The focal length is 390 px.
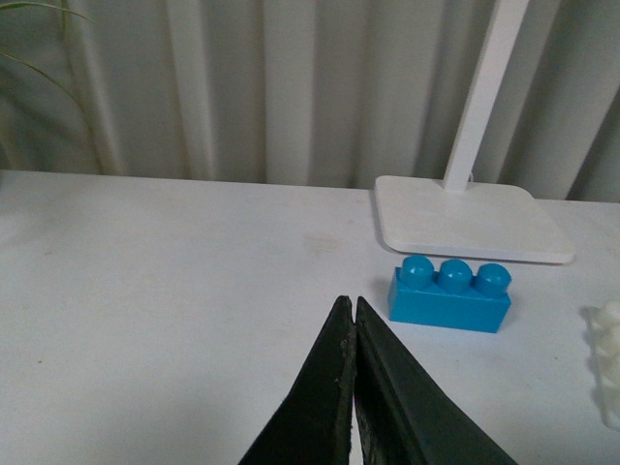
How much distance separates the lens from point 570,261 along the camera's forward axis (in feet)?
1.441

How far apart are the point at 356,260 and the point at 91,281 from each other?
27.2 cm

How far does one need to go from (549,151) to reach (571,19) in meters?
0.176

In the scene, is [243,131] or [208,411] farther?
[243,131]

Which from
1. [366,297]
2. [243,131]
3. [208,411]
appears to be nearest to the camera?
[208,411]

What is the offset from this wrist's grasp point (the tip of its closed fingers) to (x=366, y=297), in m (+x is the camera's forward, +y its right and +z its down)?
(0.277, 0.045, 0.040)

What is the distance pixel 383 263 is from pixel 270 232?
0.452 feet

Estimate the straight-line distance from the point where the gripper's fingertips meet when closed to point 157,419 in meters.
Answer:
0.227

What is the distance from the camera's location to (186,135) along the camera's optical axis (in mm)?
587

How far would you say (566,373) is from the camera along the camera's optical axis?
0.315m

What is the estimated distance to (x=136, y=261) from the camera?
16.09 inches

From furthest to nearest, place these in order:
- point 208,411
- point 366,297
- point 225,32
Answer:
point 225,32
point 366,297
point 208,411

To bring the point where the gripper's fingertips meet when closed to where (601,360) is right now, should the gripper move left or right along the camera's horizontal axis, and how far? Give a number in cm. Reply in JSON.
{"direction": "right", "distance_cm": 23.9}

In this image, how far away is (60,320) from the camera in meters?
0.334

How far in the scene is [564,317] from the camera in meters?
0.371

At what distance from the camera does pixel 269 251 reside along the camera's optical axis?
0.436m

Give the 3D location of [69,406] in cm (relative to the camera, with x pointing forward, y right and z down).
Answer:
(26.9, -16.9, 11.8)

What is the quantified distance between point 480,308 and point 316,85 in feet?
1.223

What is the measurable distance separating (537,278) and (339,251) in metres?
0.218

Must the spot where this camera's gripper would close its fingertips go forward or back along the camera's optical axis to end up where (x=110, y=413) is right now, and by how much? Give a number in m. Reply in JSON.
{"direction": "forward", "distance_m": 0.165}

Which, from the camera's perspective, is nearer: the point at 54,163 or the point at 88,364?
the point at 88,364

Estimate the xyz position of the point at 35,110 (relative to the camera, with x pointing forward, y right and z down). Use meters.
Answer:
(0.584, -0.418, -0.194)

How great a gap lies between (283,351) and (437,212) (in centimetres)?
28.3

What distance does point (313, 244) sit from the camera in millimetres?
452

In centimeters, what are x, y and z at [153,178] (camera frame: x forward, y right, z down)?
(57.3, -23.2, -8.8)

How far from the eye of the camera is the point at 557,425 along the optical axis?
0.906 ft
